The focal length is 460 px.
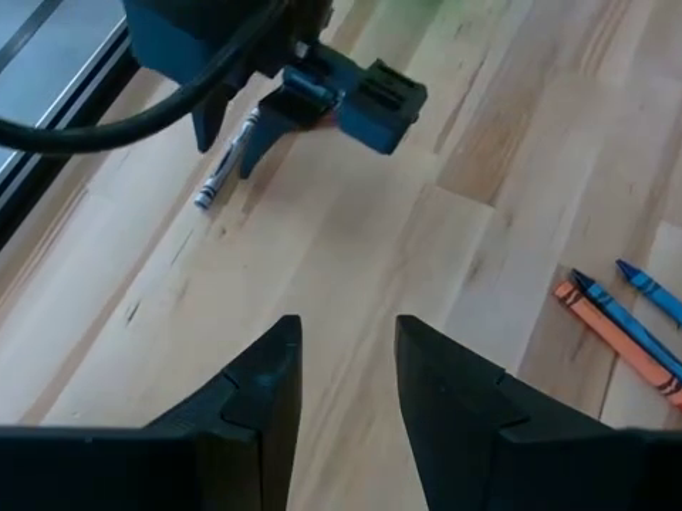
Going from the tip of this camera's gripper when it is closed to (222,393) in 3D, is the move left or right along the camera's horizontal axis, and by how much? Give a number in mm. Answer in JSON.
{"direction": "left", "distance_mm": 20}

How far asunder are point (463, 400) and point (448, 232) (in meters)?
0.219

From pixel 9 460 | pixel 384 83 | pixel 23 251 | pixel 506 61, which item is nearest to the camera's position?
pixel 9 460

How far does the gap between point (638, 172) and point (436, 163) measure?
120mm

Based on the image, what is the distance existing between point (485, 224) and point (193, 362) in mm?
189

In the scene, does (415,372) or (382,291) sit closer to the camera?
(415,372)

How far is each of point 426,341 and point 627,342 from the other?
0.209 metres

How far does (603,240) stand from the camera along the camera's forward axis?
0.274 m

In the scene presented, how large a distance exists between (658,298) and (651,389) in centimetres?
4.8

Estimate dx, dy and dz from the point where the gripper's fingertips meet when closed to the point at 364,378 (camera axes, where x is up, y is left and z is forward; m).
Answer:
(-0.047, -0.009, 0.141)

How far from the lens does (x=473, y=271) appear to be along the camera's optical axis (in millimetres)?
271

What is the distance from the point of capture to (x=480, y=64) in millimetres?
325

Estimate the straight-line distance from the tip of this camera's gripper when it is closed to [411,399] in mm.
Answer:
23

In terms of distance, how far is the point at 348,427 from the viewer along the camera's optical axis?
24.2cm

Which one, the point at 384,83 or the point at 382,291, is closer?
the point at 384,83

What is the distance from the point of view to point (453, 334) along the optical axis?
0.258m

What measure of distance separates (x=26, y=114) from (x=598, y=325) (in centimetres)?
172.1

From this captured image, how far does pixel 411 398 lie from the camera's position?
9.1 centimetres

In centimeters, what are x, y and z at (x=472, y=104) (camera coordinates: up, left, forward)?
(10.1, -8.7, 31.3)

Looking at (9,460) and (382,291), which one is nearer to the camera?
(9,460)

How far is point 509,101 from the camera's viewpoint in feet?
1.026

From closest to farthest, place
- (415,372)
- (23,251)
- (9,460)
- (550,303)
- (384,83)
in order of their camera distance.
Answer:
(9,460) → (415,372) → (384,83) → (550,303) → (23,251)

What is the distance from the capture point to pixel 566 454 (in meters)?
0.048

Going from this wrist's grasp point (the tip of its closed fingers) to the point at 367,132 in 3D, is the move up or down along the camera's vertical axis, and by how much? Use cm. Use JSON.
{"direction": "up", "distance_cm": 7.7}

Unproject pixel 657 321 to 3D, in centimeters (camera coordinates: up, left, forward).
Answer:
(-3.6, -16.9, 25.6)

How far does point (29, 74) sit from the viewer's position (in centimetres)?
148.6

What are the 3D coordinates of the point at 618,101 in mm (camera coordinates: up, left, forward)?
(100, -179, 308)
